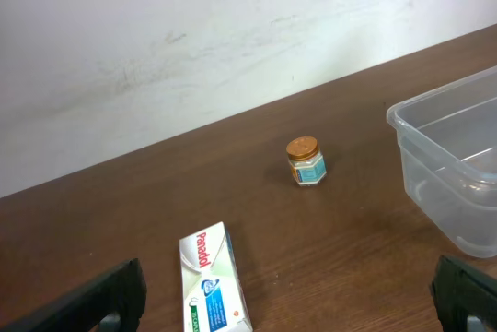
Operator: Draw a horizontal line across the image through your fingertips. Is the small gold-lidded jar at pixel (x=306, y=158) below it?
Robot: No
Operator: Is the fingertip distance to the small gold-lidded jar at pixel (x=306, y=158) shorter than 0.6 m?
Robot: Yes
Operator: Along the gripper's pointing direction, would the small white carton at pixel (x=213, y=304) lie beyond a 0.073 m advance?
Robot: Yes
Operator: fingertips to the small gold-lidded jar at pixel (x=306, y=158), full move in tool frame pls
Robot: Right 0.017 m, down 0.077 m, forward 0.258 m
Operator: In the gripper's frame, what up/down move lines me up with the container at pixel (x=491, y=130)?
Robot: Down 0.036 m
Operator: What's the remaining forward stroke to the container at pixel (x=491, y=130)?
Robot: 0.243 m
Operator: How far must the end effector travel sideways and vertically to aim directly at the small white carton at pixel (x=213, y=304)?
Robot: Left 0.064 m, down 0.140 m
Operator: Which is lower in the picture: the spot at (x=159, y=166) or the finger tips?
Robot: The finger tips
